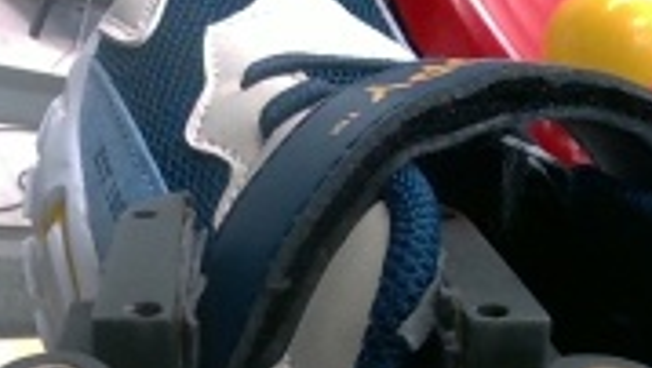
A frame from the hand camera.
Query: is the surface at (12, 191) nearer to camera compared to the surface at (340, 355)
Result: No.
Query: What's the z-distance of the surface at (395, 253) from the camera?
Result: About 3.5 in.
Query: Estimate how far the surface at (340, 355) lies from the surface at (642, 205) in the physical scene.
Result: About 2.0 in.
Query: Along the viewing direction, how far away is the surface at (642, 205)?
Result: About 4.3 in.
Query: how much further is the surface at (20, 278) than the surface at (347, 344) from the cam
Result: About 64.5 in.
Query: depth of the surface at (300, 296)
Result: About 3.3 in.
